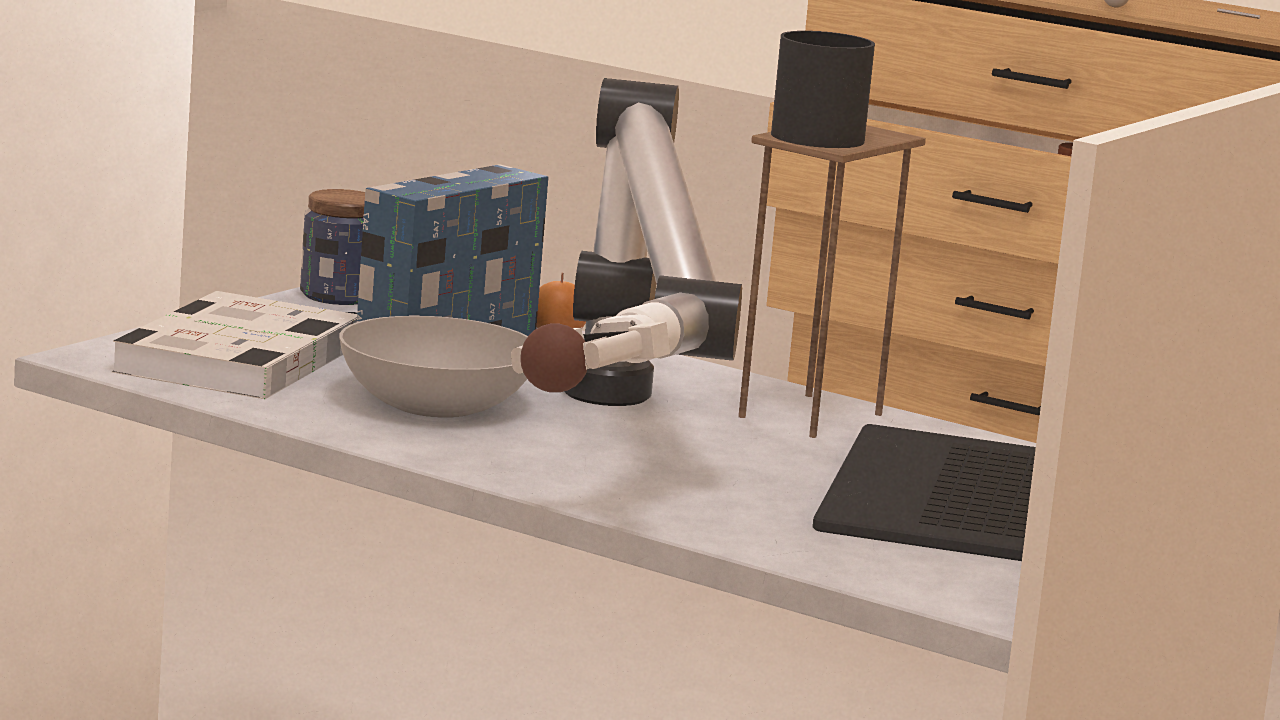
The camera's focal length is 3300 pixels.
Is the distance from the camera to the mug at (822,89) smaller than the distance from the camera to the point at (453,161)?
Yep
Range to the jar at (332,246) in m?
3.46
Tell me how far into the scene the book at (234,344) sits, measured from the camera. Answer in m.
3.17
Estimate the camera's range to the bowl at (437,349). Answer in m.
3.21
